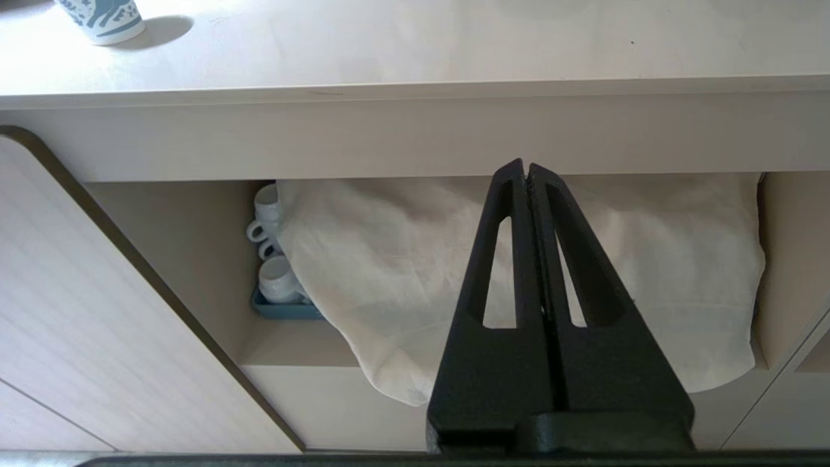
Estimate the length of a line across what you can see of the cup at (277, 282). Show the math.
Physical size ≈ 7.7 cm
Edge pixels: (265, 261), (289, 303)
Size in the image = √((289 − 265)² + (303 − 261)²) = 48 px
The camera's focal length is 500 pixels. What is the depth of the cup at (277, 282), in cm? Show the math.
Depth = focal length × physical size ÷ size in the image = 500 × 7.7 ÷ 48 = 80.2 cm
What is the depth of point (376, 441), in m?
0.941
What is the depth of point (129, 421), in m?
0.908
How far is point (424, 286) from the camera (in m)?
0.720
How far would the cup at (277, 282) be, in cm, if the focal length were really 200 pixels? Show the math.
Depth = focal length × physical size ÷ size in the image = 200 × 7.7 ÷ 48 = 32.1 cm
